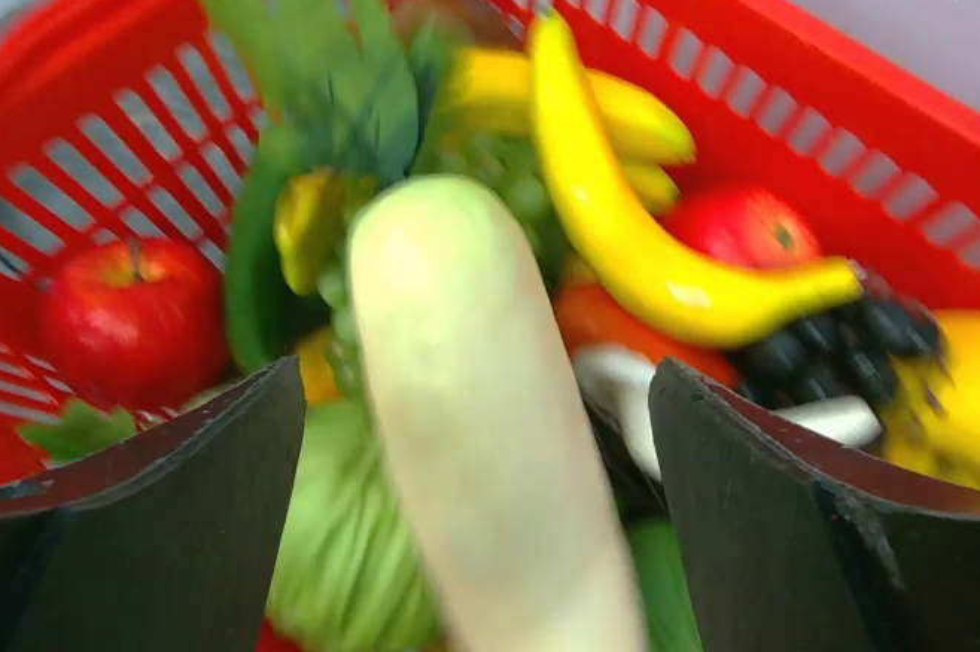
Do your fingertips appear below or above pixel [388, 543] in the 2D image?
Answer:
above
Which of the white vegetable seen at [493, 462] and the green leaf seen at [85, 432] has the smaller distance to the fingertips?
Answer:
white vegetable
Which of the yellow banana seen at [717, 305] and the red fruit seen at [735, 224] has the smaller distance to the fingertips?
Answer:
yellow banana
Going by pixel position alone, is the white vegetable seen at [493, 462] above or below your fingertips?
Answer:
below
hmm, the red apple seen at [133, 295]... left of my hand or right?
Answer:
left
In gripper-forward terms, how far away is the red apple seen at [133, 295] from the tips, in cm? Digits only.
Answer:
8.4
